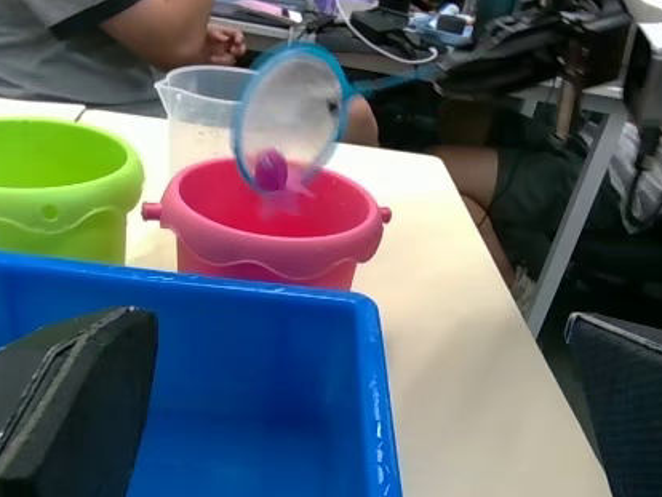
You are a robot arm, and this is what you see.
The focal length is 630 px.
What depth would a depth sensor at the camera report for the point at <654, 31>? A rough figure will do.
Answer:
31 cm
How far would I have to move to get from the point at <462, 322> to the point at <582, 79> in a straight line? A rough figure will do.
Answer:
18 cm
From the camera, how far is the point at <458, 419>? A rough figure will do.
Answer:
34 cm
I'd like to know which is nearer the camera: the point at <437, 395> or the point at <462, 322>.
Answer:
The point at <437, 395>
